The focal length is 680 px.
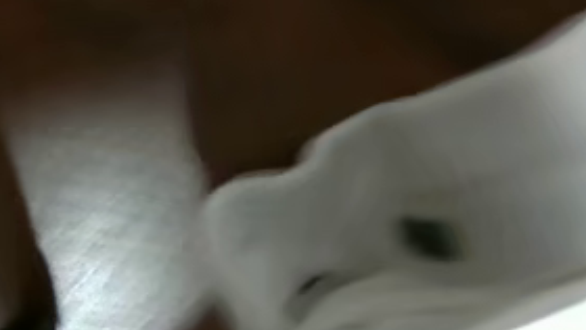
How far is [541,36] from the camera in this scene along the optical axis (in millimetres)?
93

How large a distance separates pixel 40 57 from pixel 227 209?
0.032 meters

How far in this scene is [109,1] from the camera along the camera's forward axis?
0.073 meters

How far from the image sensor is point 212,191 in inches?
3.57

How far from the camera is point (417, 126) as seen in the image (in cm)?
9.1

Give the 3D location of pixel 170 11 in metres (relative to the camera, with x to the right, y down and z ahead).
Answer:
(-0.014, -0.018, 0.076)

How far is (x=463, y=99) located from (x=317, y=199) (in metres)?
0.023

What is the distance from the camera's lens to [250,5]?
0.257ft

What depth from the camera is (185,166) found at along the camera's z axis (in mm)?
87

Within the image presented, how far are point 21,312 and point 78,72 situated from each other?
37 mm

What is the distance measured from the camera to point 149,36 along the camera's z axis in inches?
3.01

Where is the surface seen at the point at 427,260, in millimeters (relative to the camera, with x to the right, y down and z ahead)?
(18, 13, 97)

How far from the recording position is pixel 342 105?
89 mm

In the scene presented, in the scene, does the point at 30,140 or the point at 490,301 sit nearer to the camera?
the point at 30,140

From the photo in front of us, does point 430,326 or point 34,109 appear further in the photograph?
point 430,326

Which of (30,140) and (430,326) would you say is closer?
(30,140)

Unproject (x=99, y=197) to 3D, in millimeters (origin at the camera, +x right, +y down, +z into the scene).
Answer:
(-25, 4, 86)

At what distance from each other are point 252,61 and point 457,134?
2.9 cm

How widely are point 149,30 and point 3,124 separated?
0.021 meters

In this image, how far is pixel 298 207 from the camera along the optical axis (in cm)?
9.2
